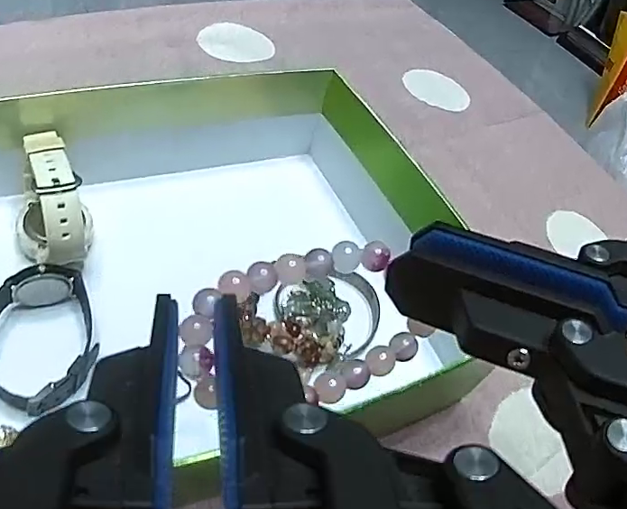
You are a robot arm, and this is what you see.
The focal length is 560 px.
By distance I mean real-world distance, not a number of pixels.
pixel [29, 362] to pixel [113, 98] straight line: 5.8 in.
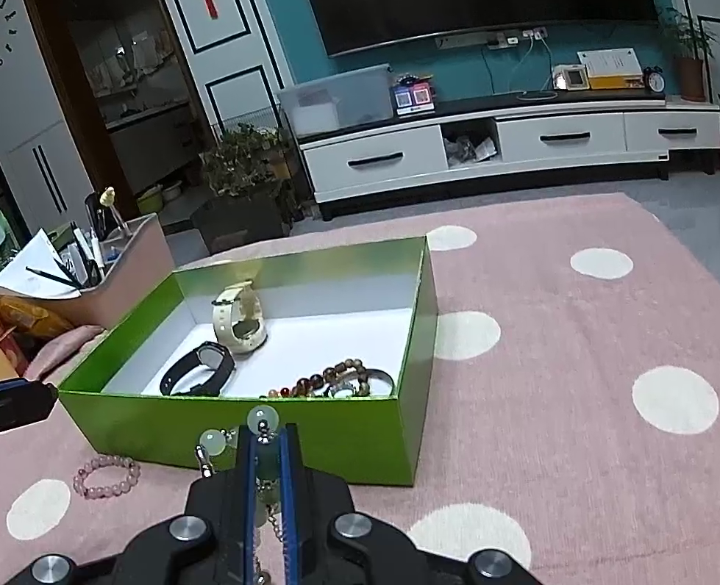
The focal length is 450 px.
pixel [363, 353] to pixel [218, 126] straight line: 83.4 in.
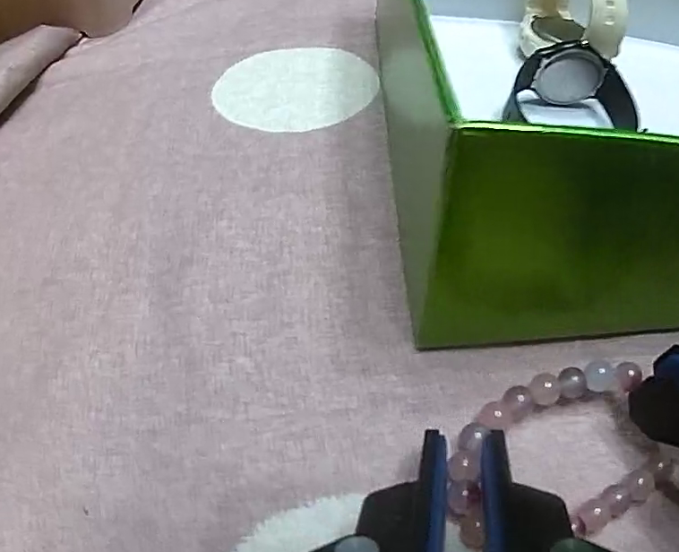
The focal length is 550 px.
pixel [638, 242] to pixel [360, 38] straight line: 7.5 in.
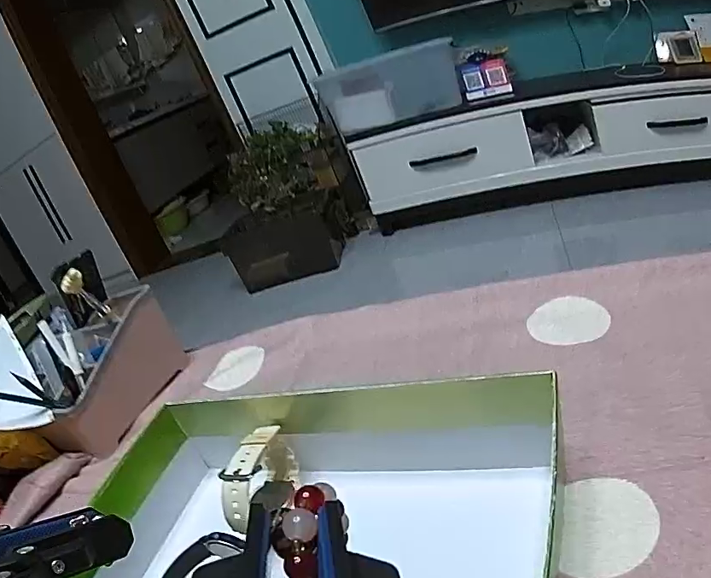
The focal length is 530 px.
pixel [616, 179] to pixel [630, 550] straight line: 67.1 in.
